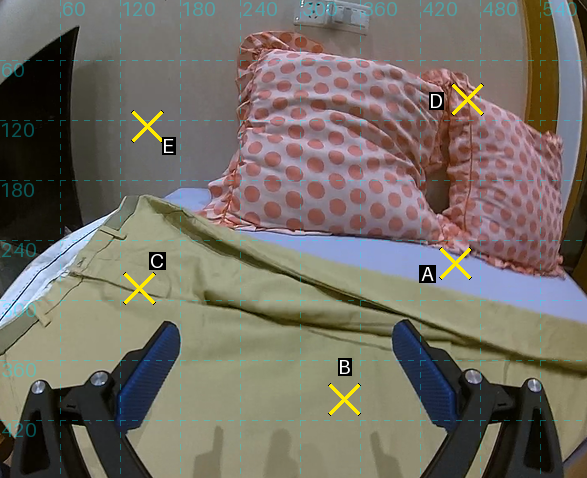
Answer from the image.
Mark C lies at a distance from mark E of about 55 cm.
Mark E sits 58 cm from the camera.
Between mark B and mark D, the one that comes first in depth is mark B.
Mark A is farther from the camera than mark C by 16 cm.
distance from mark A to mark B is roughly 36 cm
